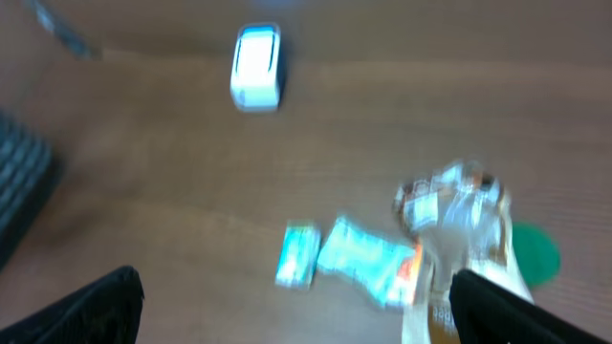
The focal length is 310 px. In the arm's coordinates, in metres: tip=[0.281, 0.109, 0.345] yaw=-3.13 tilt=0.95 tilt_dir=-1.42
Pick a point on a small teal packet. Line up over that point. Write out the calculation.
Small teal packet: at (302, 233)
Going straight down, the gripper lands at: (358, 329)
Offset right in the picture ≈ -0.067 m
Offset up in the picture ≈ 0.121 m
Picture right, in the arm's axes = (cos(yaw), sin(yaw)) = (cos(-3.13), sin(-3.13)) = (-1.000, -0.012)
Picture up, in the arm's axes = (-sin(yaw), cos(yaw)) = (0.012, -1.000)
Move = offset right × picture right + offset up × picture up = -0.067 × (-1.000, -0.012) + 0.121 × (0.012, -1.000) = (0.068, -0.120) m
Goal = tip + move = (0.281, 0.109) + (0.068, -0.120) = (0.349, -0.011) m
Length of the move = √(0.068² + (-0.120)²) = 0.138 m
Lined up before moving (within 0.02 m)? 0.138 ≥ 0.02, so no
